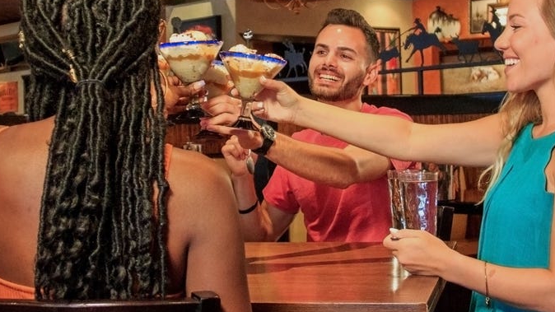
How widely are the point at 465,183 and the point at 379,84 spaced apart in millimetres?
7554

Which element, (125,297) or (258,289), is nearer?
(125,297)

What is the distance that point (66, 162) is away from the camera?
52.4 inches

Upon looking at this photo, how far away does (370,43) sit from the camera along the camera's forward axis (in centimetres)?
314

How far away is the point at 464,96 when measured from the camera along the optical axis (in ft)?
16.5

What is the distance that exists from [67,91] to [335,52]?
179cm

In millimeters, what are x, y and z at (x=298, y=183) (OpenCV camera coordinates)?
(65, 87, 2908)

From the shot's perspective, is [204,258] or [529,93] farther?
[529,93]

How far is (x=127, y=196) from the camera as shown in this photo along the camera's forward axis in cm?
134

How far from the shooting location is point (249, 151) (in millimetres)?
2445

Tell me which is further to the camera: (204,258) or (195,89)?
(195,89)

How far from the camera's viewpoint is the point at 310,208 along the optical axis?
9.63ft

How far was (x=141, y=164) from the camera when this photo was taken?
1349mm

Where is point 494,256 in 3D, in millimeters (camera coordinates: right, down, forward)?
(435, 202, 1906)

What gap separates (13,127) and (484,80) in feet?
40.8

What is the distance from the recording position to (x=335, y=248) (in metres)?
2.36

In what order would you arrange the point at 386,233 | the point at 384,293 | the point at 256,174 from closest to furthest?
the point at 384,293 < the point at 386,233 < the point at 256,174

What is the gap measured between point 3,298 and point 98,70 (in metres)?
0.35

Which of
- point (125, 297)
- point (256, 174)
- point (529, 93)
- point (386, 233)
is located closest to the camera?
point (125, 297)

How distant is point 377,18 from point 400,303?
41.9 ft

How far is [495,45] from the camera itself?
2119 mm

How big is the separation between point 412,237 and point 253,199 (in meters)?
0.95

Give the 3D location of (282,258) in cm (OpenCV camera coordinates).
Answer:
(1, 24, 215)
